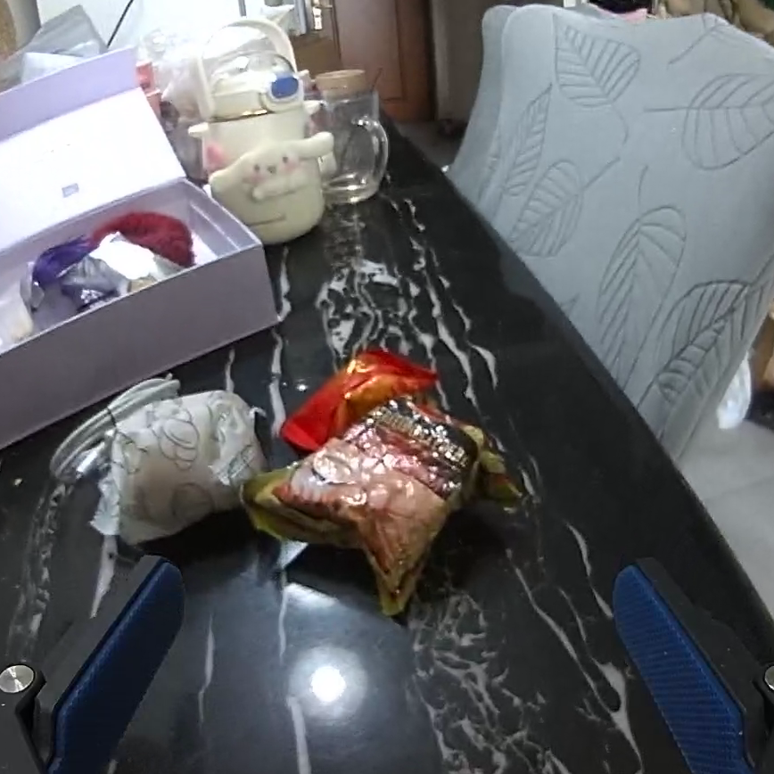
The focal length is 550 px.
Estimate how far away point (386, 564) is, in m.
0.186
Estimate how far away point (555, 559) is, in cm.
20.9
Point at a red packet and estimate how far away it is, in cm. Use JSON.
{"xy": [362, 385], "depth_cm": 24.4}
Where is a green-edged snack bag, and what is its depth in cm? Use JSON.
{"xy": [394, 497], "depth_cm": 18.8}
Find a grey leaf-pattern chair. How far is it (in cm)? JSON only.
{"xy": [662, 194], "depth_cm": 36.2}
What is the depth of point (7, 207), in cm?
41.5
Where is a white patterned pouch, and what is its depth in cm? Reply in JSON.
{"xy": [184, 463], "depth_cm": 20.0}
